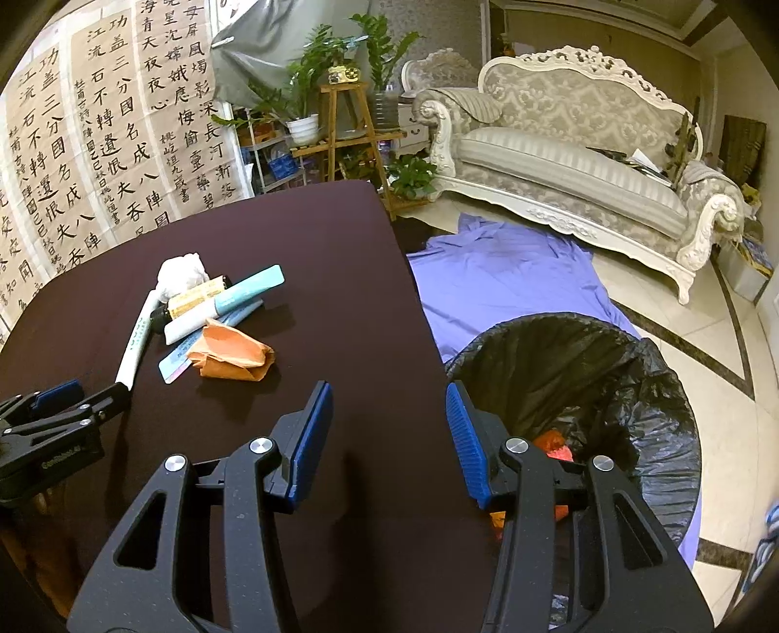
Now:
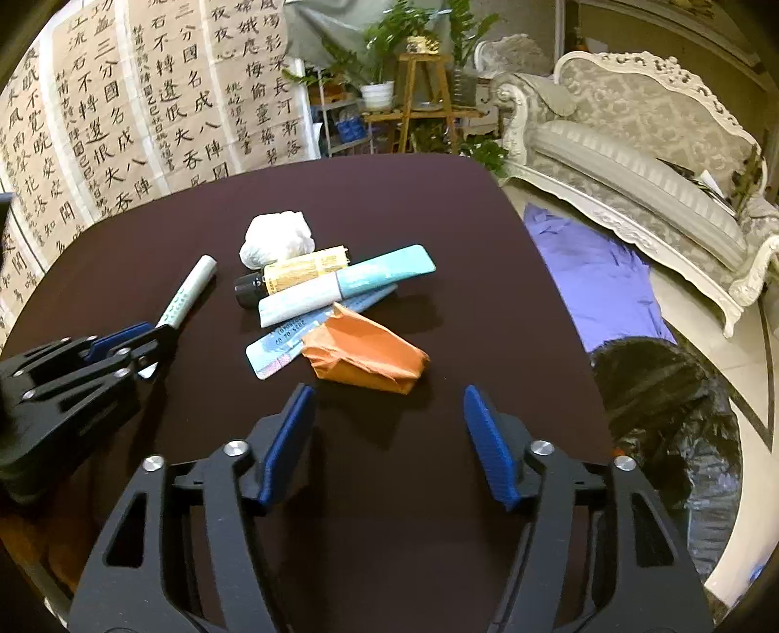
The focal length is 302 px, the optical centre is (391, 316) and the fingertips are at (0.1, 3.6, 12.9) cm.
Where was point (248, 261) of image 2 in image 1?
[161, 297]
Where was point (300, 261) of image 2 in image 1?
[192, 292]
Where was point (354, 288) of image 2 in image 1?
[225, 305]
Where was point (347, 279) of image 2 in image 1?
[220, 300]
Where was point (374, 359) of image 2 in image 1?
[233, 355]
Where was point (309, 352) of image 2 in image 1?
[191, 356]
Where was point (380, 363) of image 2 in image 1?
[236, 358]
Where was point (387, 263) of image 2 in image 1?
[249, 283]
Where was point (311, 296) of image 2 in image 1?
[198, 317]
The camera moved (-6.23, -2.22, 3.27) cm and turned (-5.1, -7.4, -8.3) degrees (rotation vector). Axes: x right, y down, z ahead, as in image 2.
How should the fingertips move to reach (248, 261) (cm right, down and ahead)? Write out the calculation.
Match in image 1: (161, 297)
Lens distortion: too large to triangulate
Depth by eye ~ 18.1 cm
Right of the camera ~ -9.4 cm
Down from the camera ~ -3.6 cm
From the fingertips = (right, down, depth) - fingertips = (-9.4, -3.6, 18.1) - (0.1, 3.6, 12.9) = (-9.5, -7.2, 5.2) cm
Between the fingers? no
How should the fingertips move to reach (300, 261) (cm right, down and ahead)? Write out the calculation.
Match in image 1: (192, 292)
Lens distortion: too large to triangulate
Depth by eye ~ 16.4 cm
Right of the camera ~ -5.2 cm
Down from the camera ~ -3.1 cm
From the fingertips = (right, down, depth) - fingertips = (-5.2, -3.1, 16.4) - (0.1, 3.6, 12.9) = (-5.3, -6.7, 3.5) cm
Between the fingers? no
